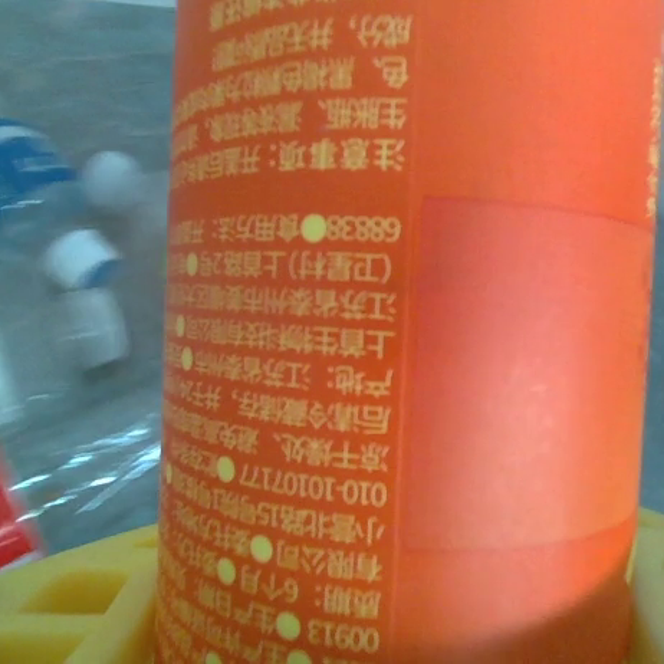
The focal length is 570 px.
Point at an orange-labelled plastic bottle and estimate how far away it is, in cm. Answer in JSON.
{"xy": [416, 157], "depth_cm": 4.5}
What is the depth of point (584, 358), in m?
0.05
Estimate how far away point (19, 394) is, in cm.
24.9
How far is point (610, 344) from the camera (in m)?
0.06
